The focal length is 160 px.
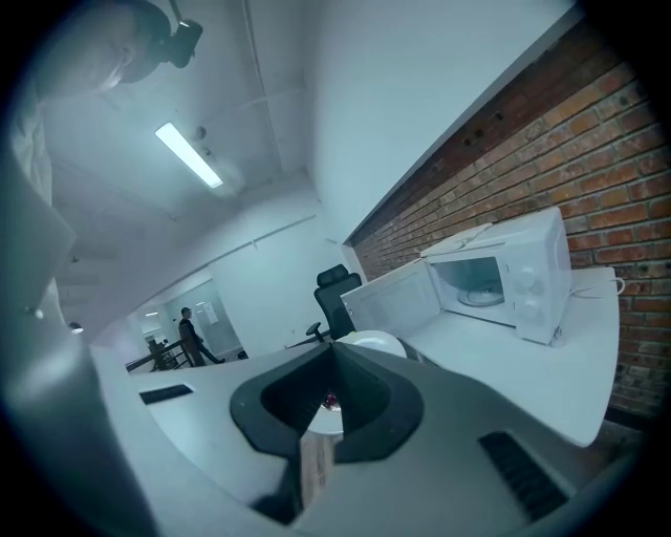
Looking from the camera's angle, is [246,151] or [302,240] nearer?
[246,151]

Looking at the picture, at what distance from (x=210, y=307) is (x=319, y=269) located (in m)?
2.51

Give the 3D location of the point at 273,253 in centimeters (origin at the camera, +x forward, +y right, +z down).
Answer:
(284.9, -117.4, -22.9)

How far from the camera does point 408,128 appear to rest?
60.0 cm

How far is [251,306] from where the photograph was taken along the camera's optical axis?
9.114ft

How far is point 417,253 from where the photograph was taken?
122.4cm

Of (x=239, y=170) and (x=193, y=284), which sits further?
(x=193, y=284)

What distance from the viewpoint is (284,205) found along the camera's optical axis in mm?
2881

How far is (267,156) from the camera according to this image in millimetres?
2224

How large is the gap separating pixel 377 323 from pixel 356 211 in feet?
4.41

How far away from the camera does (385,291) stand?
0.58 meters

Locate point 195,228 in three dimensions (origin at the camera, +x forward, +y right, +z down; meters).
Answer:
(2.602, -2.892, -0.771)

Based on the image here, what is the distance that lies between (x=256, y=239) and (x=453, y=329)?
122.36 inches

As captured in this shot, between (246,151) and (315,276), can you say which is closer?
(246,151)

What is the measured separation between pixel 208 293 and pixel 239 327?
40.54 inches

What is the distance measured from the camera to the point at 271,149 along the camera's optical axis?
209.0cm

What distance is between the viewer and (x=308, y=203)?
294.7 cm
